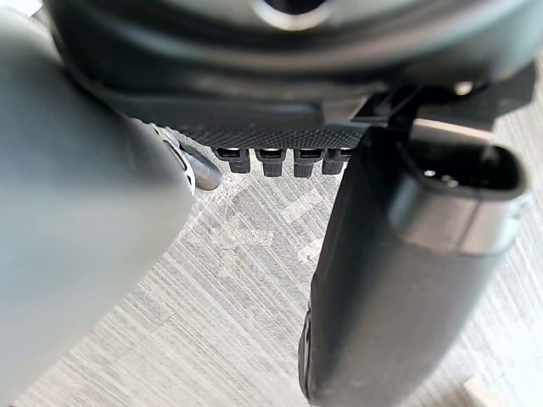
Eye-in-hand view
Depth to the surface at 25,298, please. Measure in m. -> approx. 0.063 m
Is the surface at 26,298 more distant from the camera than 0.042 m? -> yes
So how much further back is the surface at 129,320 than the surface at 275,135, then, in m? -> approx. 0.550 m
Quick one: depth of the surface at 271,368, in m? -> approx. 0.745 m
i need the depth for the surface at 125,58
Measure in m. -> approx. 0.043 m
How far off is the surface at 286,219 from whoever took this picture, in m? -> approx. 0.639 m
